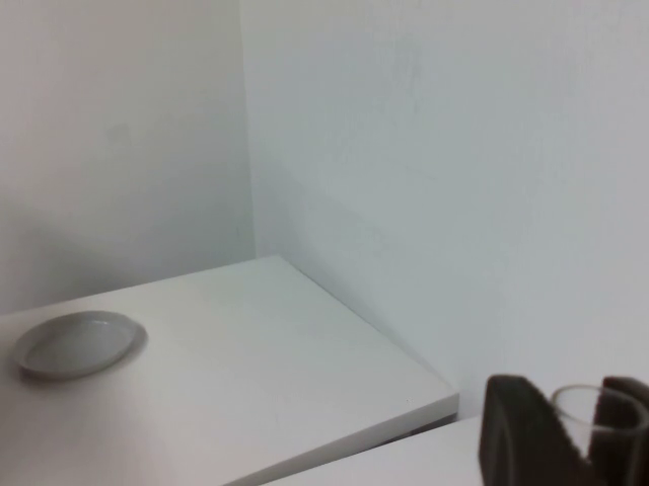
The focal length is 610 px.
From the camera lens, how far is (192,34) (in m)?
1.129

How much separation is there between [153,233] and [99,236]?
10.2 centimetres

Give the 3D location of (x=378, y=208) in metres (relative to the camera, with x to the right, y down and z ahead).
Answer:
(0.091, -0.061, 0.895)

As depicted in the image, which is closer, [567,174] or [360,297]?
[567,174]

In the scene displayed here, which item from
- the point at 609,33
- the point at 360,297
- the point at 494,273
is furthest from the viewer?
the point at 360,297

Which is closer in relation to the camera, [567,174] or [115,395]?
[567,174]

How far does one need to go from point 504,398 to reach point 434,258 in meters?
0.713

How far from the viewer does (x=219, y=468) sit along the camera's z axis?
69.9cm

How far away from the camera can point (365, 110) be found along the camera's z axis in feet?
2.840

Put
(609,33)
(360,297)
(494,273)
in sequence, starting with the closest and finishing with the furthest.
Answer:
(609,33) < (494,273) < (360,297)

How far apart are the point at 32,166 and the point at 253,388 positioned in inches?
23.39

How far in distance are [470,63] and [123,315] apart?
0.677 meters

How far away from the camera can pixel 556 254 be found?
62.7 centimetres

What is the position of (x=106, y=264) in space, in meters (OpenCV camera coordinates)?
(-0.416, 0.030, 1.224)

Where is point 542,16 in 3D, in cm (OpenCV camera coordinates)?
(20.9, -21.6, 57.2)

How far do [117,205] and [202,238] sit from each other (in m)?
0.190

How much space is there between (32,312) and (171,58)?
515 millimetres

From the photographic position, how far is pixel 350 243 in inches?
39.07

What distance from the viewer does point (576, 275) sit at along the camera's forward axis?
0.612 metres

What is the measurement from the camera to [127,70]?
1101 mm

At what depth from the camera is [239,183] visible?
1.286m

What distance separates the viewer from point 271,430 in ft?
2.472

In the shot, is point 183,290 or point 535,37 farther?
point 183,290
